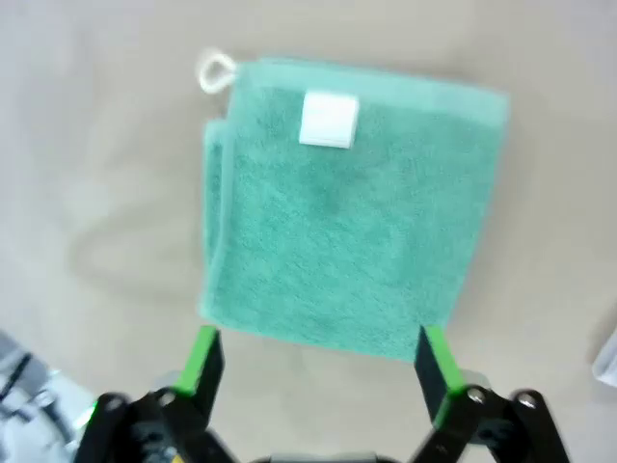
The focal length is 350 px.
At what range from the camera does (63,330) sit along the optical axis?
1.196 ft

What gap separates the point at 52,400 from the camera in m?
0.50

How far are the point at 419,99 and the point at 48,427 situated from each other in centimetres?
76.0

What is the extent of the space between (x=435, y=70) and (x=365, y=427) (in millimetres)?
300

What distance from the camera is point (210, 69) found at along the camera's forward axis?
227 millimetres

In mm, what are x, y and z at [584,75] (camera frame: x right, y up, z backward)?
(189, 111, -170)

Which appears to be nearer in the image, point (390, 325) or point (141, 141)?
point (390, 325)

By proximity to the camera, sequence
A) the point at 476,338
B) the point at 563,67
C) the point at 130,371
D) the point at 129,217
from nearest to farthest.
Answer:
1. the point at 563,67
2. the point at 476,338
3. the point at 129,217
4. the point at 130,371

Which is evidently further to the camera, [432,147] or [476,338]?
[476,338]

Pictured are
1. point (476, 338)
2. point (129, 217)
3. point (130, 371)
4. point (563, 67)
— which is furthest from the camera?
point (130, 371)

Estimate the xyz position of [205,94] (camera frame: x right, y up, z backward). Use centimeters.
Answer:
(-7.5, 10.3, -23.3)

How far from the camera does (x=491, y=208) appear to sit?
214 millimetres

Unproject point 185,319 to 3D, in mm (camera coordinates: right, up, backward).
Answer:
(-113, -76, -300)

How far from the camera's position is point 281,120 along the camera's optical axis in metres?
0.21

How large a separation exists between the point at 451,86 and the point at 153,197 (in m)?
0.23

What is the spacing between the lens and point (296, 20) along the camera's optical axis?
0.20 m

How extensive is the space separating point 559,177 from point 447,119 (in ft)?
0.32

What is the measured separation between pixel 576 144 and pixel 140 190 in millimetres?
337

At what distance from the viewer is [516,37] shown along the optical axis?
6.92 inches

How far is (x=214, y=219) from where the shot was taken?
0.24 m

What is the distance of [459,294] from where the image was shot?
0.773 feet

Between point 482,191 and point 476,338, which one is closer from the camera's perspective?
point 482,191

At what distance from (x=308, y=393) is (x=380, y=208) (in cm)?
18.4
